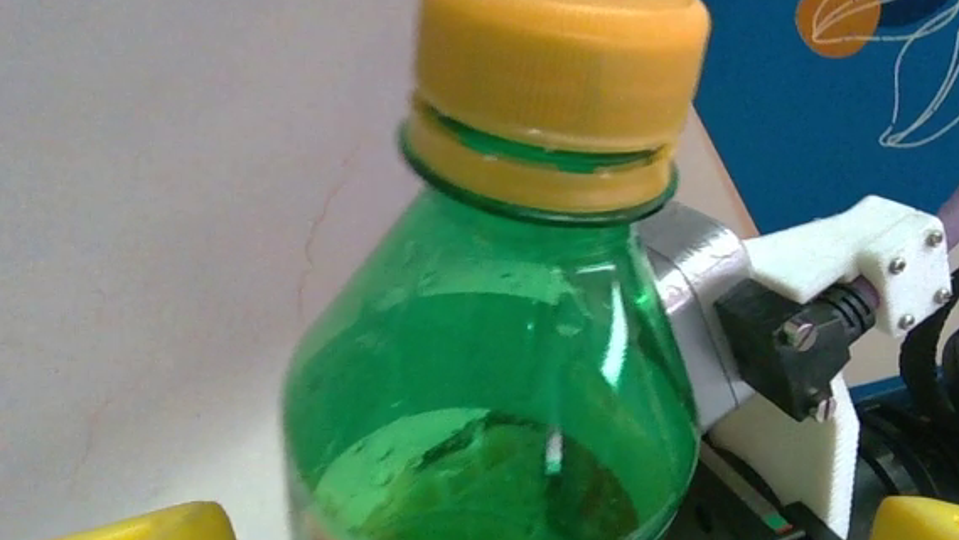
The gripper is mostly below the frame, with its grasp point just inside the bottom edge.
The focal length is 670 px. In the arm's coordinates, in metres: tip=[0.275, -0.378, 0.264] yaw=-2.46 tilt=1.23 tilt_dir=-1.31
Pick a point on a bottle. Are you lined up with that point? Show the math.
Bottle: at (489, 402)
Where the gripper would land if lowered straight down: (551, 534)
Offset right in the picture ≈ -0.024 m
Offset up in the picture ≈ 0.009 m
Picture right, in the arm's axes = (cos(yaw), sin(yaw)) = (cos(-2.46), sin(-2.46)) = (-0.777, -0.630)
Picture up, in the arm's axes = (-sin(yaw), cos(yaw)) = (0.630, -0.777)
Move = offset right × picture right + offset up × picture up = -0.024 × (-0.777, -0.630) + 0.009 × (0.630, -0.777) = (0.024, 0.008) m
New position = tip + move = (0.275, -0.378) + (0.024, 0.008) = (0.299, -0.370) m
Length of the move = √(0.024² + 0.008²) = 0.025 m
Lined up (within 0.02 m)? 0.025 ≥ 0.02, so no
